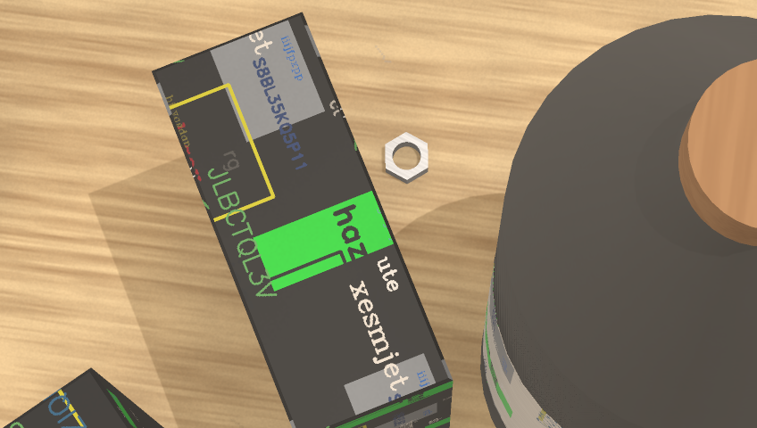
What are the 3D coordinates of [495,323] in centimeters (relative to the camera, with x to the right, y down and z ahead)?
(2.8, 2.6, 55.8)

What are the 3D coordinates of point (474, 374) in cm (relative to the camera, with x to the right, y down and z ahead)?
(2.9, 4.8, 70.6)

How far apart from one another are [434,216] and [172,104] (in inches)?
7.45

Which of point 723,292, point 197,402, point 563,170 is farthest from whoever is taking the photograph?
point 197,402

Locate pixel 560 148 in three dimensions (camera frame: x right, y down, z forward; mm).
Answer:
(36, -13, 464)

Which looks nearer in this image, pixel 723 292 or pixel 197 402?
pixel 723 292

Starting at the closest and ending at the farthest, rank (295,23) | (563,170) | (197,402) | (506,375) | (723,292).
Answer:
(723,292) < (563,170) < (295,23) < (506,375) < (197,402)

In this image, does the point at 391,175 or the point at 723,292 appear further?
the point at 391,175

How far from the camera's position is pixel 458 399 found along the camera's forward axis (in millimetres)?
704

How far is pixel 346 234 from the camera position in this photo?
0.532 meters

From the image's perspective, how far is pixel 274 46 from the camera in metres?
0.540

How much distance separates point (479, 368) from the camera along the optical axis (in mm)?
706

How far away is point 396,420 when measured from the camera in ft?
1.847

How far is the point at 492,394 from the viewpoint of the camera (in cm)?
65.9

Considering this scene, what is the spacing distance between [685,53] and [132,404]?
8.06 inches

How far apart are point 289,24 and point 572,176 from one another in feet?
0.359

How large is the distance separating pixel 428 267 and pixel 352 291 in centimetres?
18.4

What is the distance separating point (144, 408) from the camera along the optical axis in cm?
70.6

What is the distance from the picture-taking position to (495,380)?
2.043 ft

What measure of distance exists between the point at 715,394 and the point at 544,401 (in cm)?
8.4

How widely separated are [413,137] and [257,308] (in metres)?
0.192

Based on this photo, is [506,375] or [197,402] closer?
[506,375]

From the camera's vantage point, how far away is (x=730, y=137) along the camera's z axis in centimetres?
40.0
